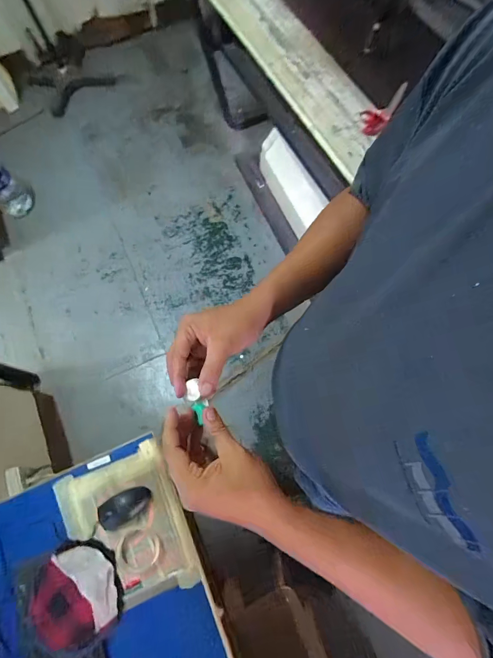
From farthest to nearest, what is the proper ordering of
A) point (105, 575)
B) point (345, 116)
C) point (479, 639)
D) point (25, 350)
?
1. point (25, 350)
2. point (345, 116)
3. point (105, 575)
4. point (479, 639)

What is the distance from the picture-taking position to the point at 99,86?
2.180 m

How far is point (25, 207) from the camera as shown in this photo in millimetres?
2055

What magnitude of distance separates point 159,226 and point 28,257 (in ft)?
2.873

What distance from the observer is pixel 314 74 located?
103.0 cm

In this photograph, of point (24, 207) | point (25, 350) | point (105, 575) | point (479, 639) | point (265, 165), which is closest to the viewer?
point (479, 639)

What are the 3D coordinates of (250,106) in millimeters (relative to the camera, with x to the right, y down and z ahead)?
(29, -1487, 2194)

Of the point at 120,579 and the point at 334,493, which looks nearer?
the point at 334,493

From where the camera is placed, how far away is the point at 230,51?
1.566m

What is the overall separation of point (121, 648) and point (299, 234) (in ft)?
5.907

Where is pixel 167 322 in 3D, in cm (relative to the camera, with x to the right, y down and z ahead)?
(-40.9, -3.5, 170.6)

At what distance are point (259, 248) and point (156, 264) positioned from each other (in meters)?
0.589

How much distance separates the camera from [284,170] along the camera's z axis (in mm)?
1771

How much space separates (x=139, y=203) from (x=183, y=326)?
70.59 inches

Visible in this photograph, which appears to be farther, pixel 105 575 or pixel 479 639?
pixel 105 575

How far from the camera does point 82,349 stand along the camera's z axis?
164.5 cm

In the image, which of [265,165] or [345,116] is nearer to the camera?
[345,116]

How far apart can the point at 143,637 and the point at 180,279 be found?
144.6 cm

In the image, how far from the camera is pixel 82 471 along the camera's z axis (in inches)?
29.68

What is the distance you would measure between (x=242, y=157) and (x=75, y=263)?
122.3cm

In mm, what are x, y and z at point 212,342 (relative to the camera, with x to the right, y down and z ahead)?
(-44, 17, 421)

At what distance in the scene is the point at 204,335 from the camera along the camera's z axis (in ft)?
1.384

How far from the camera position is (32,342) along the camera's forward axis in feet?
5.408
